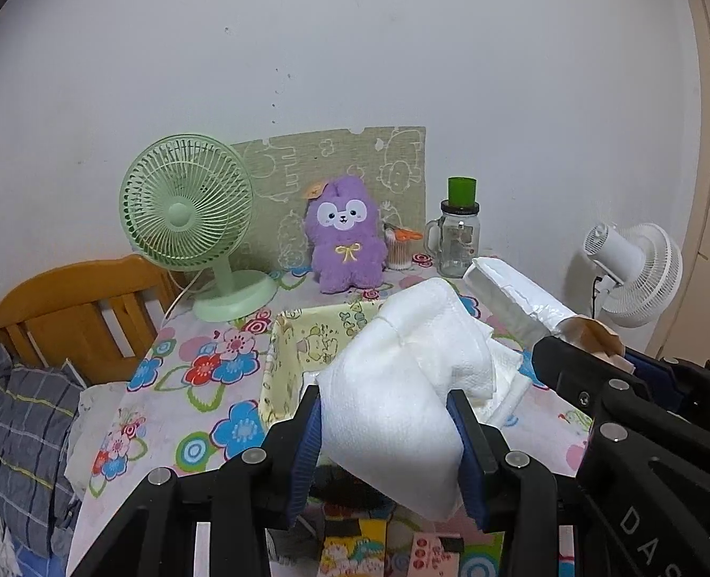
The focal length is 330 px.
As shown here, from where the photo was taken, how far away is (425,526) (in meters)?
0.224

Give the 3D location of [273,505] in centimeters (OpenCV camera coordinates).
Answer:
(-2.1, 5.1, 6.4)

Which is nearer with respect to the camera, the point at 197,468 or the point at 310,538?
the point at 310,538

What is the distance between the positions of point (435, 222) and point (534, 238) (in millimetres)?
345

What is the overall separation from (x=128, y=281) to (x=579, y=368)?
833mm

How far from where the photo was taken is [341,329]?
37.6 centimetres

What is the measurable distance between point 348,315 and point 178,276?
0.501 meters

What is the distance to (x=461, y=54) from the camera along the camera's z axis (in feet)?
1.750

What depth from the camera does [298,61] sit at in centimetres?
52.4

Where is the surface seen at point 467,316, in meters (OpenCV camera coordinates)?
(0.045, 0.011, 0.127)

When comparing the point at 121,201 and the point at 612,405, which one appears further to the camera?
the point at 121,201

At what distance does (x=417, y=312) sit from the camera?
0.124 meters

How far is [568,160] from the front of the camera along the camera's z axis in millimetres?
655

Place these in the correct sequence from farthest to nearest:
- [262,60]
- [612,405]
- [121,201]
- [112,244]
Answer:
[112,244] > [262,60] > [121,201] > [612,405]

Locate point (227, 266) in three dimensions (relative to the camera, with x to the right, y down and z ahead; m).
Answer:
(-0.241, -0.043, 0.584)

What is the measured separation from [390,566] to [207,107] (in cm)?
76.4

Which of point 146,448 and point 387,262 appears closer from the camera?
point 146,448

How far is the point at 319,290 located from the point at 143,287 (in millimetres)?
440

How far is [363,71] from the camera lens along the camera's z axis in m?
0.547

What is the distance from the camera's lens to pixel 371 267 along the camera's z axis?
1.950 ft

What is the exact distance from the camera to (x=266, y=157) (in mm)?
612

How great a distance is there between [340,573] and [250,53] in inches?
30.61

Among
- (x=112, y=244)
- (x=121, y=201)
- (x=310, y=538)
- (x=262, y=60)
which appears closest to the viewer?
(x=310, y=538)
